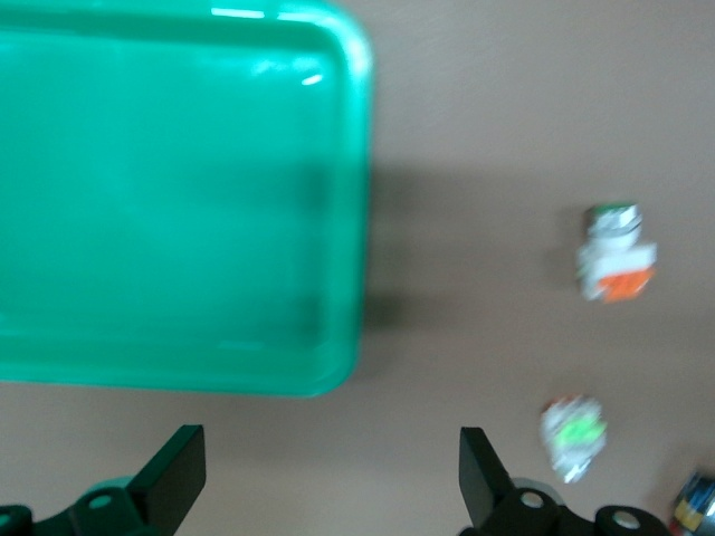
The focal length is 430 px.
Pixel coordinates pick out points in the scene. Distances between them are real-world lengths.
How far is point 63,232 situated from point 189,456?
258 millimetres

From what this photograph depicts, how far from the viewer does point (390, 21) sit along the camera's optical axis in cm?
26.6

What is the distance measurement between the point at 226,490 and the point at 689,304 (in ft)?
1.407

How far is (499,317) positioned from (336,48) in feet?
0.737

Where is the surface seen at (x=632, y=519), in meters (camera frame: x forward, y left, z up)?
(0.094, -0.059, -0.054)

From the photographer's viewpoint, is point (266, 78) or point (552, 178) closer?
point (266, 78)

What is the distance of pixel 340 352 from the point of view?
12.63 inches

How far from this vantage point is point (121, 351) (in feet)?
1.114

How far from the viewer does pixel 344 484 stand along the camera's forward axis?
0.399 metres

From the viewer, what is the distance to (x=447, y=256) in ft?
1.053

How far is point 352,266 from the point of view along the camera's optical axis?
0.969 ft

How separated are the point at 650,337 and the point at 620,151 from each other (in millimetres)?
155

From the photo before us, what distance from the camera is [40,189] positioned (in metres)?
0.304

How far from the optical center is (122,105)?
0.933 ft

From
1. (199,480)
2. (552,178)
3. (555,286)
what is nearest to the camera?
(199,480)

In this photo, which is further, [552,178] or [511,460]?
[511,460]

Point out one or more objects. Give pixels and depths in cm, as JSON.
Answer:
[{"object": "orange-marked grey button", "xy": [615, 260], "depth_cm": 29.6}, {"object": "green tray", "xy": [180, 201], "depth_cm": 30.6}, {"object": "green-marked grey button", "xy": [574, 436], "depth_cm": 35.1}]

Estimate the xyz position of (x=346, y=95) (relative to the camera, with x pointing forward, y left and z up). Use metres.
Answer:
(0.268, 0.009, 0.110)
